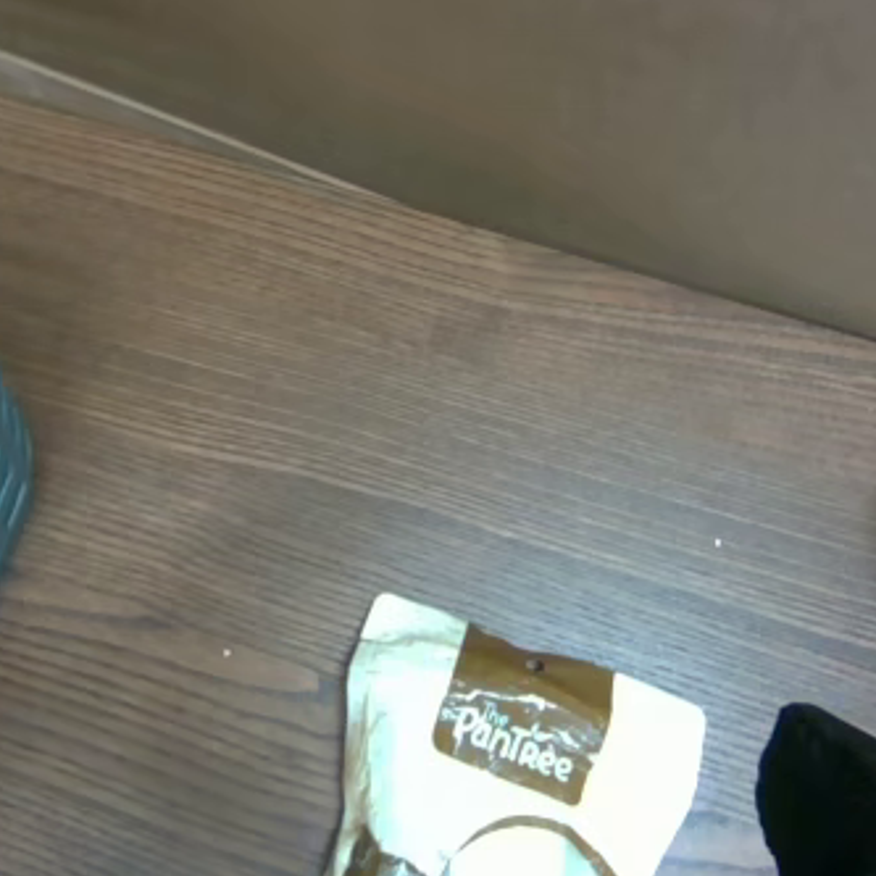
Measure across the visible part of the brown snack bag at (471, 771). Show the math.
True span ≈ 14.9 cm
Endpoints: (345, 752), (691, 804)
Span in pixels = √((691 - 345)² + (804 - 752)²) = 350 px
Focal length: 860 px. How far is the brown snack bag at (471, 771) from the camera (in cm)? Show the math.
Depth = focal length × true span / span in pixels = 860 × 14.9 / 350 = 36.6 cm
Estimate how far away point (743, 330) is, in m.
0.457
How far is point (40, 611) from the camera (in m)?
0.399
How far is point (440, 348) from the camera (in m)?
0.451
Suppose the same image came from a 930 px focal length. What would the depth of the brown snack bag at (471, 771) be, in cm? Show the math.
Depth = focal length × true span / span in pixels = 930 × 14.9 / 350 = 39.6 cm
